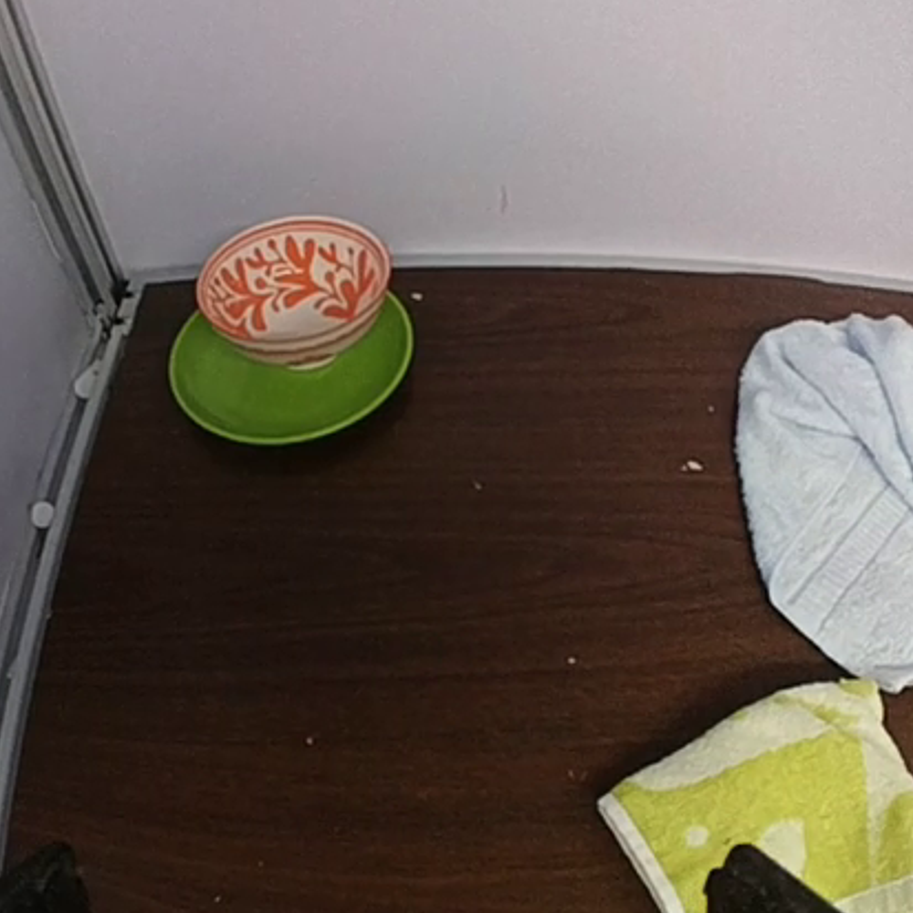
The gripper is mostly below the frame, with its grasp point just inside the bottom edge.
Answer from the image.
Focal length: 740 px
Find the gripper displacement, left-right and up-down in the camera view, that aligns it with the bowl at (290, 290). I need it in m. Digits only. Count right and up as positive. (-0.070, 0.026)
lateral delta fingertips to the yellow-green towel at (801, 777)
I need it in m. Digits only. Count right as positive. 0.177
How far left or right of the fingertips is the light-blue towel at (905, 480)? I need it in m. Digits only. Count right as positive. 0.304
how far do I still have to push forward to be even with the yellow-green towel at (801, 777)
I need it in m. Digits only. 0.144
Given the gripper's current pointing direction, how far ahead of the fingertips is the light-blue towel at (905, 480)? I need it in m. Digits only. 0.287
Compute the distance along the gripper's forward axis from the finger tips to the bowl. I need it in m. Digits only. 0.419
